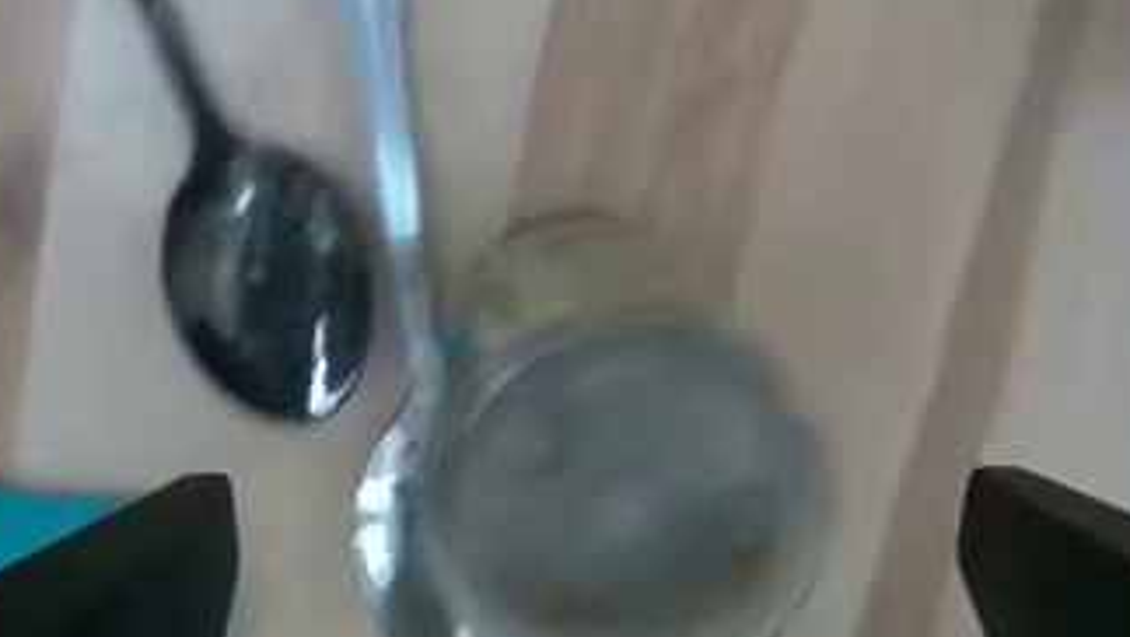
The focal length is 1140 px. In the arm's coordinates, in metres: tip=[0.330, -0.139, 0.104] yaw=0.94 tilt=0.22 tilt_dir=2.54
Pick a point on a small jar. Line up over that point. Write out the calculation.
Small jar: pixel (620, 488)
Spot straight below the gripper: (610, 491)
Error right in the image: about 0.001 m
Error up in the image: about 0.001 m
Image right, in the arm's axes = (cos(yaw), sin(yaw)) = (cos(0.94), sin(0.94)) = (0.590, 0.808)
Image up, in the arm's axes = (-sin(yaw), cos(yaw)) = (-0.808, 0.590)
Move = error right * image right + error up * image up = 0.001 * (0.590, 0.808) + 0.001 * (-0.808, 0.590) = (0.000, 0.001) m
Goal = tip + move = (0.330, -0.139) + (0.000, 0.001) = (0.330, -0.138) m
Length of the move = sqrt(0.000^2 + 0.001^2) = 0.001 m
Lined up to begin with (within 0.02 m)? 0.001 < 0.02, so yes
